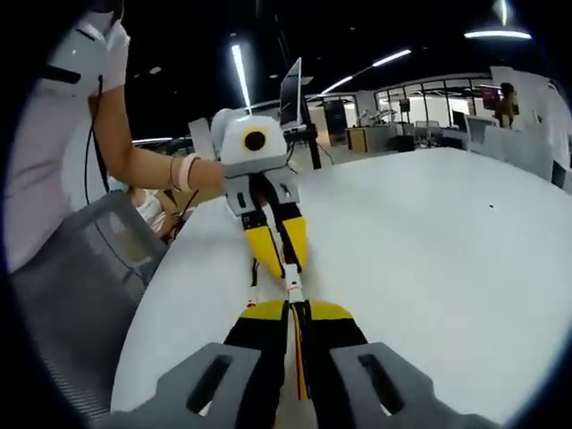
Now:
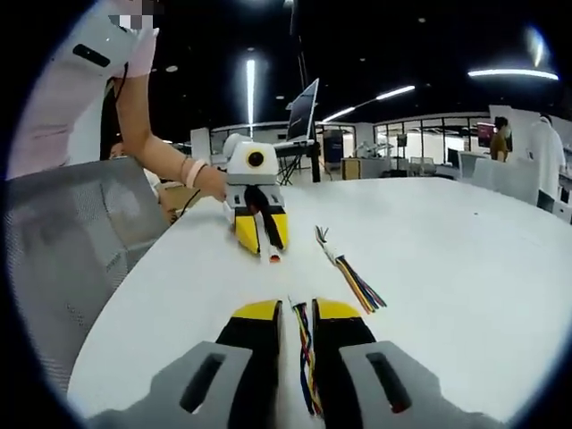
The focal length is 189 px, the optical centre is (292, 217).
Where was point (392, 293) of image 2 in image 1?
hidden
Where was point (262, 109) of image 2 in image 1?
[257, 89]
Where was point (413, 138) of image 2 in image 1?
[416, 103]
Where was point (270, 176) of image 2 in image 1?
moved
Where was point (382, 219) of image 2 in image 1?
[382, 225]
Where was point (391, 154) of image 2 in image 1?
[395, 119]
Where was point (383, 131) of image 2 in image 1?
[385, 97]
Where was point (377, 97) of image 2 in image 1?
[374, 64]
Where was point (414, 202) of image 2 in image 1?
[420, 191]
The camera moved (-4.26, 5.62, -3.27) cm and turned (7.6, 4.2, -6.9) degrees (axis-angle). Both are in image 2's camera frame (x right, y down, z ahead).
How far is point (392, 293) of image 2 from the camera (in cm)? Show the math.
In image 1: hidden, so can't triangulate
Depth ≈ 12.5 cm
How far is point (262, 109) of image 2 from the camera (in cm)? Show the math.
In image 1: (257, 89)
Lens distortion: too large to triangulate
Depth ≈ 451.1 cm
